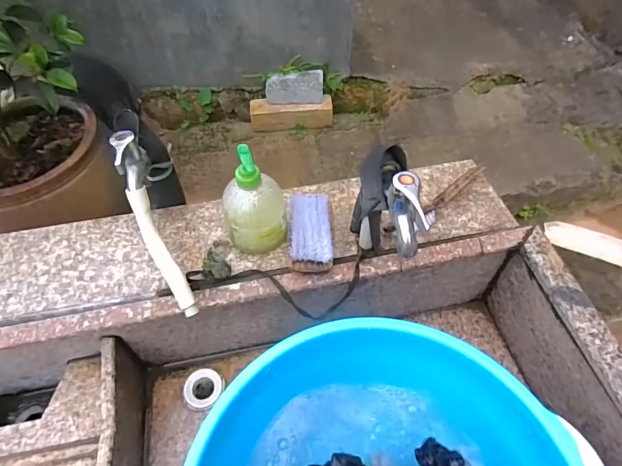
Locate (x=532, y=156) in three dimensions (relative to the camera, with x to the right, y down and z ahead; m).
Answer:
(0.743, -0.258, 1.424)

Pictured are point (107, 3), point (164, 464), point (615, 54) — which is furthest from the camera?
point (615, 54)

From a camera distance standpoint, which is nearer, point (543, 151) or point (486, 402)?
point (486, 402)

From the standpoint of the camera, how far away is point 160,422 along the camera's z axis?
65.3 centimetres

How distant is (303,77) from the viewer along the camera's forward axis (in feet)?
4.40

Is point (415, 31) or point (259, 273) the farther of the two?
point (415, 31)

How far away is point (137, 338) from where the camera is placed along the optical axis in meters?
0.61

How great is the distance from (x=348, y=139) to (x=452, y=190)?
33.45 inches

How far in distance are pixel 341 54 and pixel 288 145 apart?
1.084ft

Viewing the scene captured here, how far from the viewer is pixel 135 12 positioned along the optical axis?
1.17m

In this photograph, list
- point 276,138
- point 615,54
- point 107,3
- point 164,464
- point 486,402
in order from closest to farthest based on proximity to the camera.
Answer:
point 486,402 → point 164,464 → point 107,3 → point 276,138 → point 615,54

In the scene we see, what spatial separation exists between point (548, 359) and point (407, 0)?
164.3 cm

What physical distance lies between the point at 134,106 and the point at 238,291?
3.389 feet

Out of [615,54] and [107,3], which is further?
[615,54]

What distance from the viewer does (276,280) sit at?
1.901ft

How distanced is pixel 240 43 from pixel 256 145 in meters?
0.31

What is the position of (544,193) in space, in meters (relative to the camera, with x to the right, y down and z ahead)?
(0.711, -0.121, 1.295)

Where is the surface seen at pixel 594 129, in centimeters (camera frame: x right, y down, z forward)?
(96.5, -35.2, 144.9)

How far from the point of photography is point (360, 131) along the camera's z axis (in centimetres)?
145.0

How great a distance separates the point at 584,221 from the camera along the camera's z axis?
1.38 m

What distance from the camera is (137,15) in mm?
1173

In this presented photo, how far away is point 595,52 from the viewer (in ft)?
5.22

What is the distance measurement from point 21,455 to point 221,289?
1.065 feet
